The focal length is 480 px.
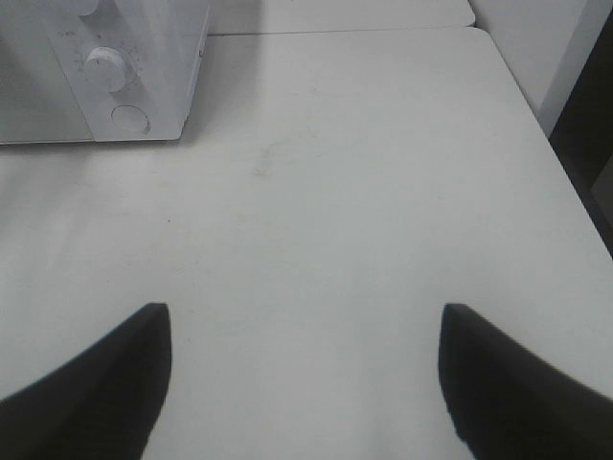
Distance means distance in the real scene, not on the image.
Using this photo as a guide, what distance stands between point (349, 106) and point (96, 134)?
11.28 inches

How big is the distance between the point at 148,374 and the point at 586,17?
0.540 m

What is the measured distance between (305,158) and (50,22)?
10.37 inches

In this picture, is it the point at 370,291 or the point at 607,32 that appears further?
the point at 607,32

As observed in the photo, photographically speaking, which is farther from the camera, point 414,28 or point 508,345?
point 414,28

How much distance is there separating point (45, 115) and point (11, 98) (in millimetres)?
32

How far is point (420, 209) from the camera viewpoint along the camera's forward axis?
0.464 meters

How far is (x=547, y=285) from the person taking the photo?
1.323 ft

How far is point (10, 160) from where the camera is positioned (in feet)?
1.719

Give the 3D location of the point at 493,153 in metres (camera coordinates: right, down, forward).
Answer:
(0.202, -0.063, 0.517)

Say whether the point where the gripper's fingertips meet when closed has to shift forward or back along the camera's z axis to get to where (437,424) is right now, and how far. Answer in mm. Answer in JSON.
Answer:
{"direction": "forward", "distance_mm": 209}

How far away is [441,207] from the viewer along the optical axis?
1.529ft

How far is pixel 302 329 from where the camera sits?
37.9cm

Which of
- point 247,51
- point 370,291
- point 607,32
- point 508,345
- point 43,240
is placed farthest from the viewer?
point 247,51

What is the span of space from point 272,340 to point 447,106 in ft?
1.184

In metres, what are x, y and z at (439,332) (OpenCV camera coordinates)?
(0.104, 0.094, 0.376)

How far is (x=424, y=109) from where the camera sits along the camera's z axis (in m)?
0.573

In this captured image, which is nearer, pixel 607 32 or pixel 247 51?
pixel 607 32

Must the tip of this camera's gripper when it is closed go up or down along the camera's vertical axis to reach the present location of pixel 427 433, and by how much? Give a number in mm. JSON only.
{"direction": "down", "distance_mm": 118}

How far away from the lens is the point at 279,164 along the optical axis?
1.681 feet

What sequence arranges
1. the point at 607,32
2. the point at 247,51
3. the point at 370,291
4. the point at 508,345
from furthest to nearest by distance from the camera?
the point at 247,51
the point at 607,32
the point at 370,291
the point at 508,345

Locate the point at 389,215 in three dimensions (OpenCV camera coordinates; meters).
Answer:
(0.080, 0.003, 0.460)

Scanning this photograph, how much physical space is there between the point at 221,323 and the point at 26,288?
0.572 ft

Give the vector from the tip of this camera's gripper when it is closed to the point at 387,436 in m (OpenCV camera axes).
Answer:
(0.054, 0.120, 0.204)

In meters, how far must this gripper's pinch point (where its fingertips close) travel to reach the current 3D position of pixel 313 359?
0.255

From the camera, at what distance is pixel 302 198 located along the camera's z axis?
477 mm

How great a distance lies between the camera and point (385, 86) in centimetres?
60.6
